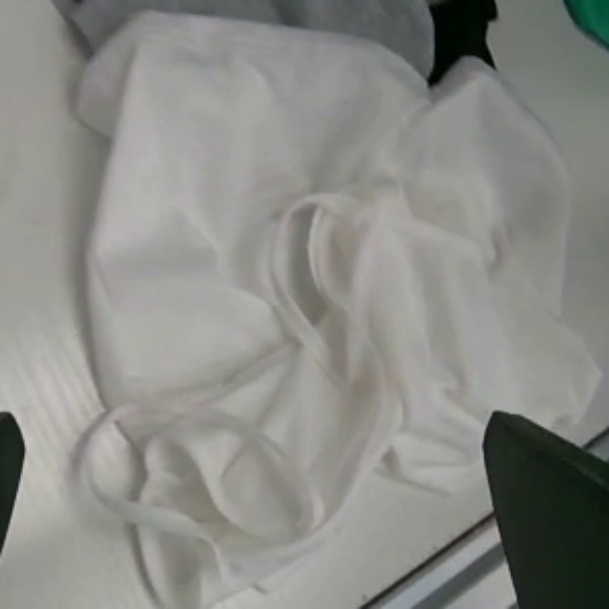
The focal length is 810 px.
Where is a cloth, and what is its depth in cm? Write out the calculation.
Position in the image: (325, 263)
Endpoints: (335, 532), (338, 36)
Size in pixels = sqrt((338 - 335)**2 + (532 - 36)**2) = 496 px
Actual size ~ 21.7 cm
Distance from the camera = focal length * actual size / size in pixels = 810 * 21.7 / 496 = 35.4 cm
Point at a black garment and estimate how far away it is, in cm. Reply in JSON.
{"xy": [462, 19], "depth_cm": 41.6}
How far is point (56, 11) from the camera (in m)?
0.349
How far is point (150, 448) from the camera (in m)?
0.319
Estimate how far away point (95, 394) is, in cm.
32.8
